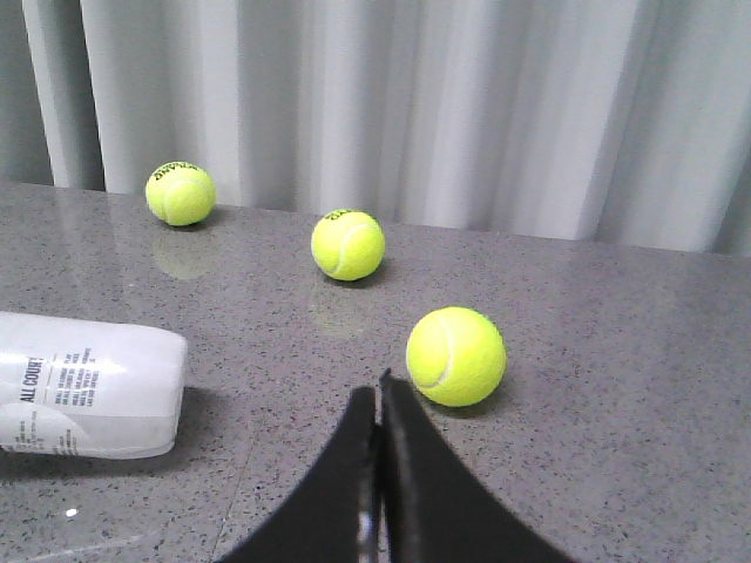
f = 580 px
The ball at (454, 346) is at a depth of 37.0 cm.
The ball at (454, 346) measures 6.5 cm across.
